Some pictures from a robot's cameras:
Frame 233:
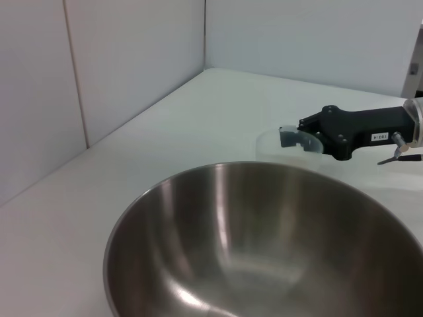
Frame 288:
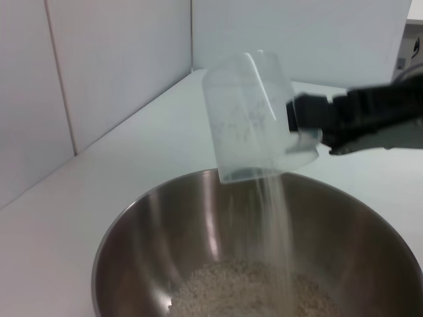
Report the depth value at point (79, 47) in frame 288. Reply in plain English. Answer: The camera sees point (79, 47) in frame 288 at a depth of 52.0 cm.
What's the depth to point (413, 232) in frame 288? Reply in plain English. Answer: Point (413, 232) in frame 288 lies at roughly 42.8 cm from the camera.
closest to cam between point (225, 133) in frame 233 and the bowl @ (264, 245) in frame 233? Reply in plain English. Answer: In the depth comparison of point (225, 133) in frame 233 and the bowl @ (264, 245) in frame 233, the closer one is the bowl @ (264, 245) in frame 233.
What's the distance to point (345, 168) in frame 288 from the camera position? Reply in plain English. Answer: The distance between the lens and point (345, 168) in frame 288 is 53.1 cm.
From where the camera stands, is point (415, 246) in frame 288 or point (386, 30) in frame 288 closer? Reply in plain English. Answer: Of the two, point (415, 246) in frame 288 and point (386, 30) in frame 288, the one nearest the camera is point (415, 246) in frame 288.
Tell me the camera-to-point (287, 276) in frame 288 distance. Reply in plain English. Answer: The distance from the camera to point (287, 276) in frame 288 is 36.9 cm.
